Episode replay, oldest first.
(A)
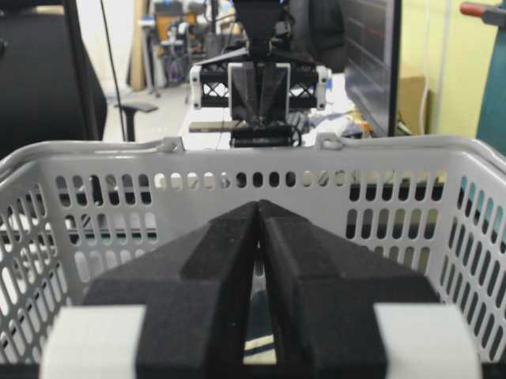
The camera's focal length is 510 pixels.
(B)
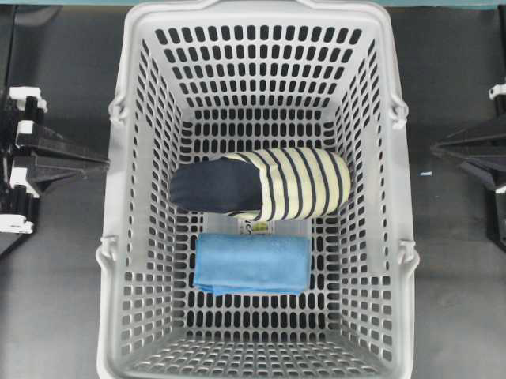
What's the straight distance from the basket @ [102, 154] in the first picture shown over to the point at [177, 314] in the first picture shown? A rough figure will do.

~44 centimeters

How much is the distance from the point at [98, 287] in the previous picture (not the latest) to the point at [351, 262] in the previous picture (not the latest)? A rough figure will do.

~4 centimeters

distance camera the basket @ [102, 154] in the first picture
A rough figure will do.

~49 centimeters

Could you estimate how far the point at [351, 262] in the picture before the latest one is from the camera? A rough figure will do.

~9 centimeters

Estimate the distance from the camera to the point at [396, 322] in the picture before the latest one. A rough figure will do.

~8 centimeters

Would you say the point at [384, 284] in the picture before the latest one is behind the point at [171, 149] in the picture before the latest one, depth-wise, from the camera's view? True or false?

false

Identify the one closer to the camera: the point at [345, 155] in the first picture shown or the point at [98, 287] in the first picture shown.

the point at [98, 287] in the first picture shown

